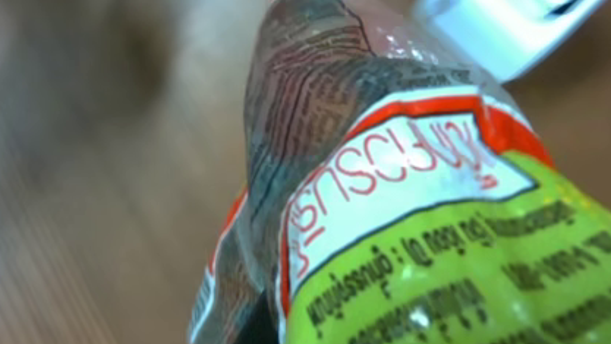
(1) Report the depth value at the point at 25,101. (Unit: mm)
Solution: 336 millimetres
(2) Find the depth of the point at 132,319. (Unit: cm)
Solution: 31.6 centimetres
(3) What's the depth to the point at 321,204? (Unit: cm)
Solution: 6.7 centimetres
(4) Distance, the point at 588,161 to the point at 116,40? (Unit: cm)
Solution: 35.6 centimetres
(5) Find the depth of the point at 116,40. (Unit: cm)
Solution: 34.5 centimetres
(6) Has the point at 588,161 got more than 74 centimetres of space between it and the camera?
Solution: no
